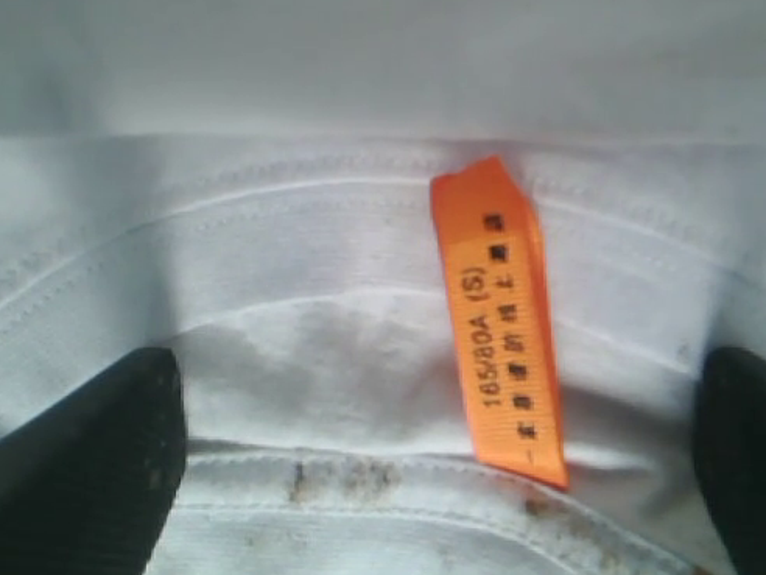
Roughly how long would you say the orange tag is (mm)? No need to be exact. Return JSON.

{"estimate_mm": 48}

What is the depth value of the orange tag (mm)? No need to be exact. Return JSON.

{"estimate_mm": 104}

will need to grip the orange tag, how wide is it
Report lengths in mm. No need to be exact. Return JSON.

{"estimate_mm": 14}

